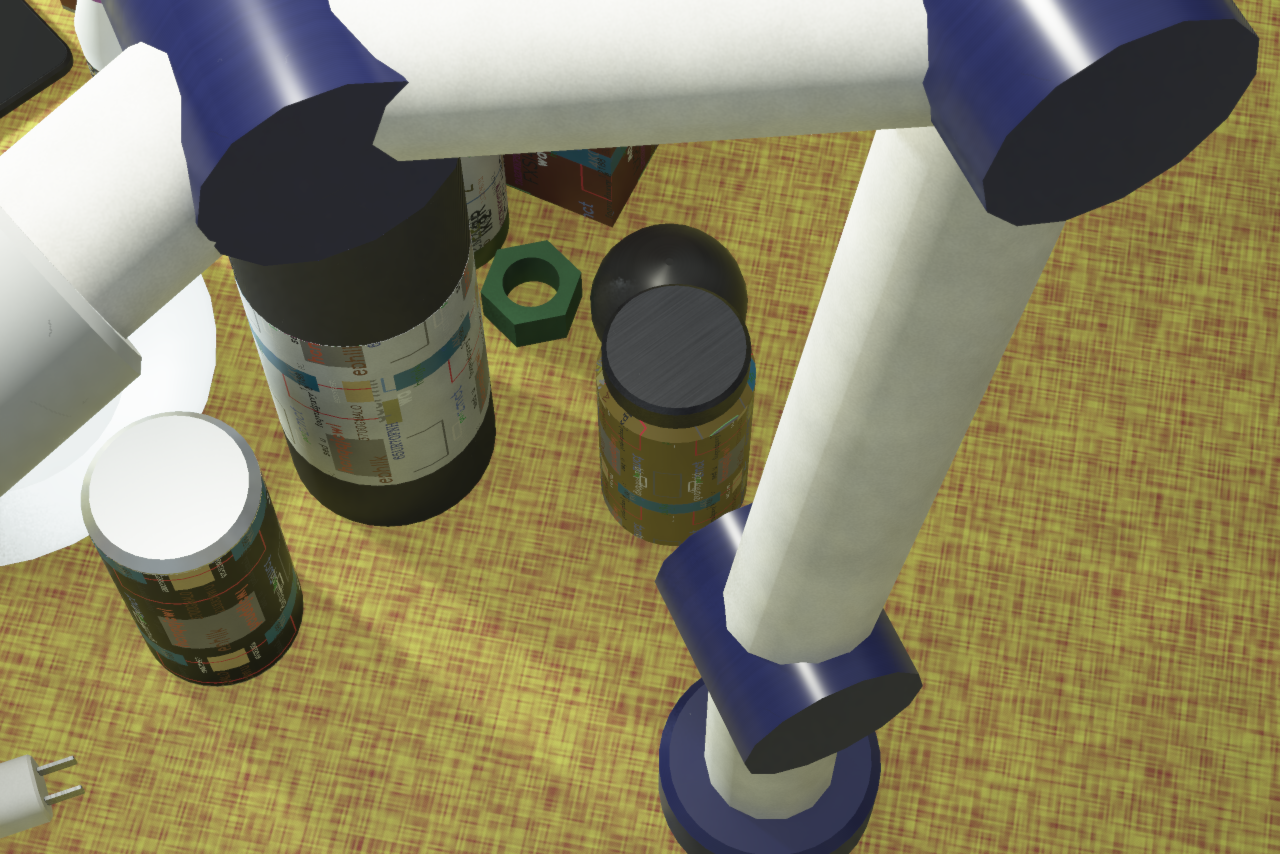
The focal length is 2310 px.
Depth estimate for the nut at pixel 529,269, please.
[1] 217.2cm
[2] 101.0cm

2

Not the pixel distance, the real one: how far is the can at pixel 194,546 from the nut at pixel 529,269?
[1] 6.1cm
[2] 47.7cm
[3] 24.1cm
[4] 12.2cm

3

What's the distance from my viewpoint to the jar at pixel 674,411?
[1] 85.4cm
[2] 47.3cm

1

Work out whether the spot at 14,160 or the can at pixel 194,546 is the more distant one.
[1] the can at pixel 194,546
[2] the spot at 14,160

1

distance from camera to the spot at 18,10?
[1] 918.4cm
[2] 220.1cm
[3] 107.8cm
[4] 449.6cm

3

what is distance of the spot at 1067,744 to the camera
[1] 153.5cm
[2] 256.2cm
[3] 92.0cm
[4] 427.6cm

3

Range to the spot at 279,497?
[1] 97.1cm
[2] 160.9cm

1

